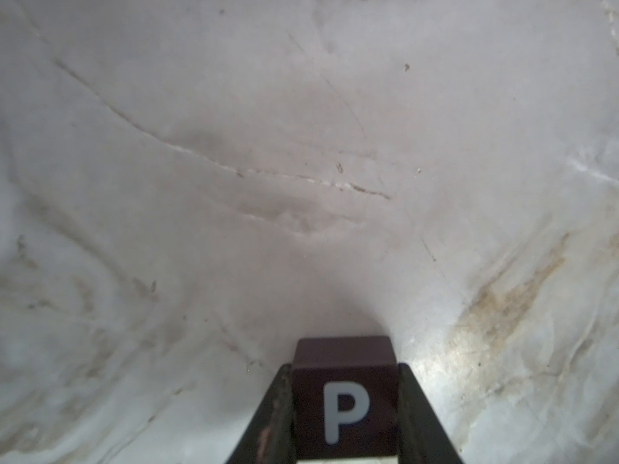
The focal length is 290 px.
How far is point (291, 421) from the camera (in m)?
0.079
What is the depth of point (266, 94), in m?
0.084
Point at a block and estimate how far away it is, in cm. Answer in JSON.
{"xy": [343, 369], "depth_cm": 8.0}
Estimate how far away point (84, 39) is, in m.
0.078
